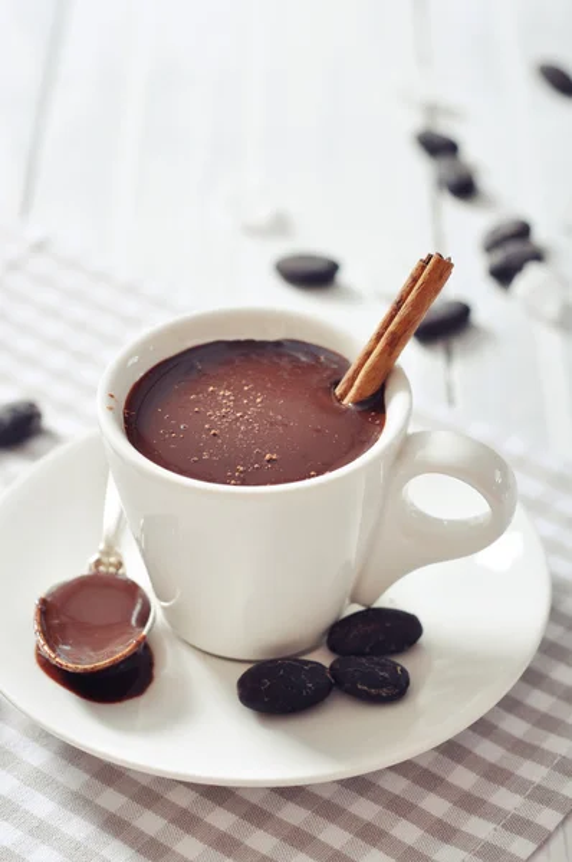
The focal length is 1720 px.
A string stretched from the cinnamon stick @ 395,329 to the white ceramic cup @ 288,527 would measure 5.1 cm.
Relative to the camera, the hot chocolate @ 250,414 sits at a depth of 36.1 cm.
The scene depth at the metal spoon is 37.2 cm.
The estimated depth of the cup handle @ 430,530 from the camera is 37.2 cm.
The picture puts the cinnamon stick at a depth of 36.6 cm.
